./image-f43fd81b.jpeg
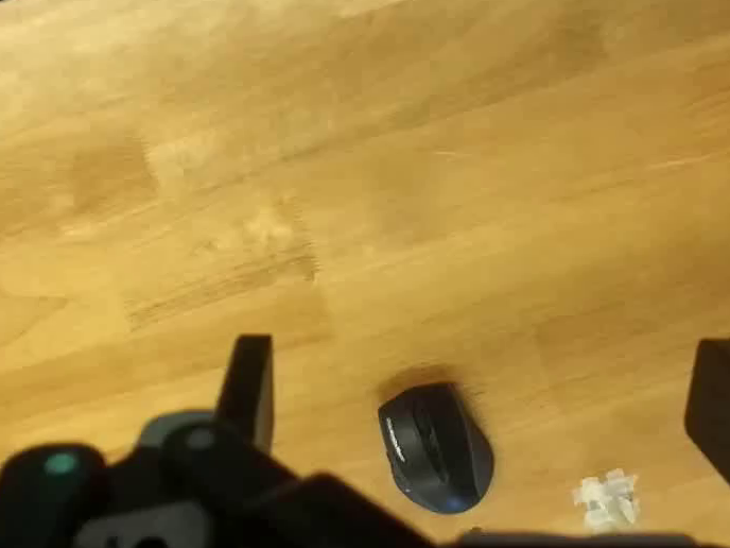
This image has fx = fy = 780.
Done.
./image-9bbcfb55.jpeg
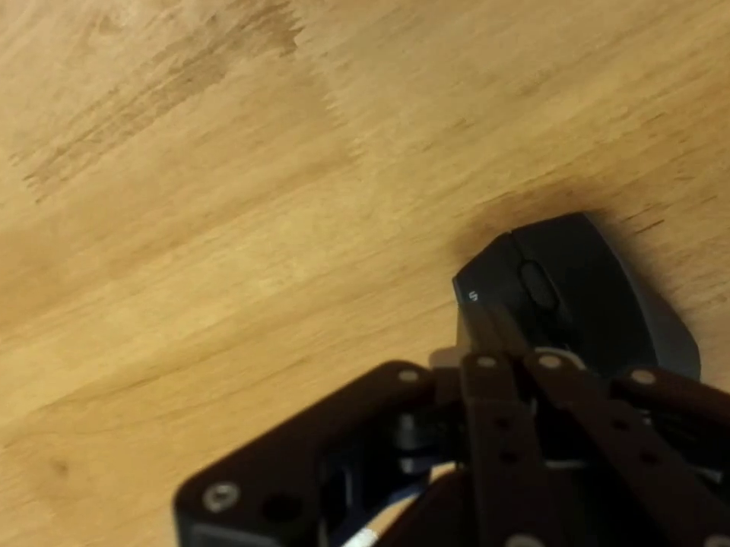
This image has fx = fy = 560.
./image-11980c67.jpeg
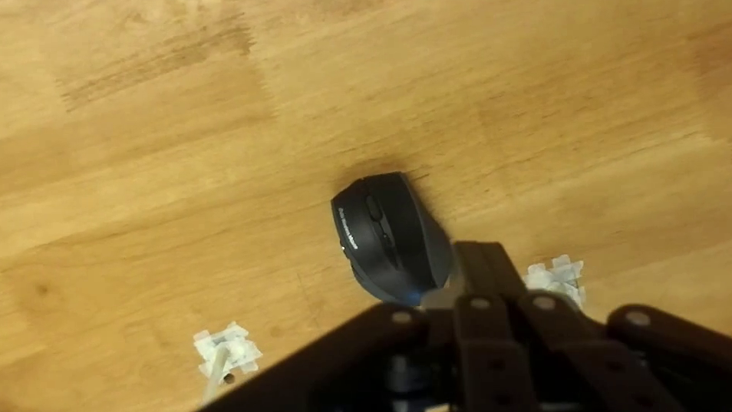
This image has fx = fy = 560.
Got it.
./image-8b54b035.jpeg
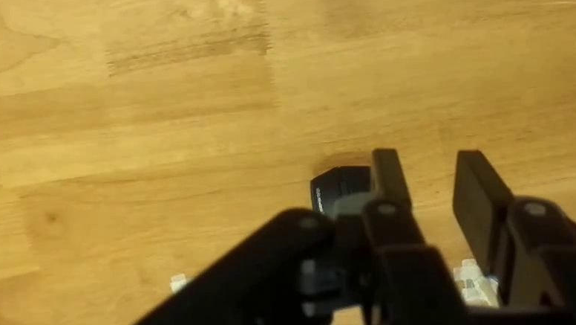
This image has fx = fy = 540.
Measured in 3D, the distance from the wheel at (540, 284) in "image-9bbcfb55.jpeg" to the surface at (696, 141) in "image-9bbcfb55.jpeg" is 0.07 m.
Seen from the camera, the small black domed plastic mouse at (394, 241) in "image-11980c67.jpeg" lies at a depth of 0.37 m.
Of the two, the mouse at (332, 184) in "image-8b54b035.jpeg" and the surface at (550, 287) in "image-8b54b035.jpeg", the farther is the mouse at (332, 184) in "image-8b54b035.jpeg".
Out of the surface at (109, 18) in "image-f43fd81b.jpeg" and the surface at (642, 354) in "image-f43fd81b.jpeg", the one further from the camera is the surface at (642, 354) in "image-f43fd81b.jpeg".
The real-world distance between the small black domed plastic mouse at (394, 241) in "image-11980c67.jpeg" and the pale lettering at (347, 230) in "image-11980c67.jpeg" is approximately 0.03 m.
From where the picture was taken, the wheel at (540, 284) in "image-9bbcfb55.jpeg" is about 0.19 m away.
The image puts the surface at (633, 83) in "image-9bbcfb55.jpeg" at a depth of 0.19 m.
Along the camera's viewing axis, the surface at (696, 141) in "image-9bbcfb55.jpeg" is 0.19 m out.
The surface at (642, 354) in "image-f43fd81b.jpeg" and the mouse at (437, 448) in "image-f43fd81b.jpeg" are 0.16 m apart.
